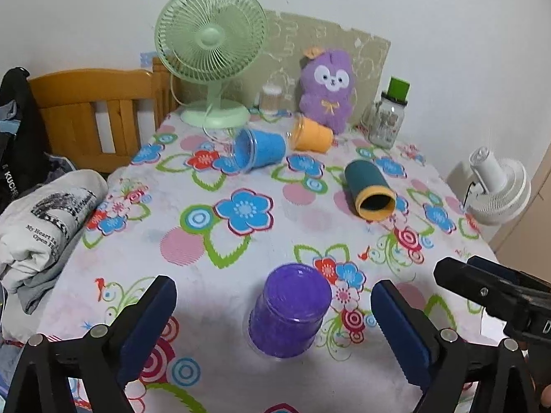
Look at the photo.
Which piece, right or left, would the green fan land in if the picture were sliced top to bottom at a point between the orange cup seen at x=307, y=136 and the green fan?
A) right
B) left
B
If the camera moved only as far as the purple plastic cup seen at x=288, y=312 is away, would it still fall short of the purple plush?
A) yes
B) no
A
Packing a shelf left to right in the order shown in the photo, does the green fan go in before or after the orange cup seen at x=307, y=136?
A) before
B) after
A
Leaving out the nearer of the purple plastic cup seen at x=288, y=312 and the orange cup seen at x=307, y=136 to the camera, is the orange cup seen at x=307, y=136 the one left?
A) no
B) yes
B
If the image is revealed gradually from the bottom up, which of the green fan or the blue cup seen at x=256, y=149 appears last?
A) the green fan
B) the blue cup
A
